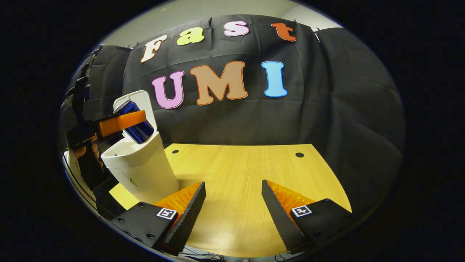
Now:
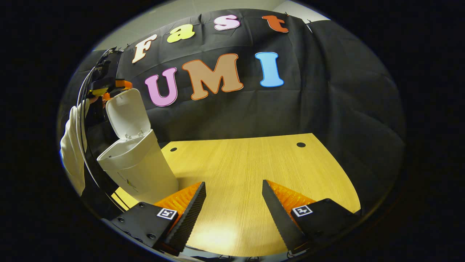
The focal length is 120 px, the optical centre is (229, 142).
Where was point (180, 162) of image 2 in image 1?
[181, 164]
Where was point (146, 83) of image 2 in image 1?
[154, 84]
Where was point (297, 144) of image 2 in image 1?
[296, 154]
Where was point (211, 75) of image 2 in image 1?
[218, 81]
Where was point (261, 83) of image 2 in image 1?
[265, 92]
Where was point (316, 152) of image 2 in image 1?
[314, 162]
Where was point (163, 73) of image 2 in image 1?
[171, 76]
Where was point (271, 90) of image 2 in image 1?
[275, 100]
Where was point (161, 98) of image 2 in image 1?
[167, 101]
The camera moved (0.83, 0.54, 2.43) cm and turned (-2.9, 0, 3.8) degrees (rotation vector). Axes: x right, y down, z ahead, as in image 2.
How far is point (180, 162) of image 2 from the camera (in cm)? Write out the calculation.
Match in image 1: (181, 164)
Lens distortion: too large to triangulate
Estimated depth ≈ 60.7 cm
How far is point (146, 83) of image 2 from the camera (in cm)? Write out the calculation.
Match in image 1: (154, 84)
Lens distortion: too large to triangulate
Estimated depth ≈ 64.4 cm
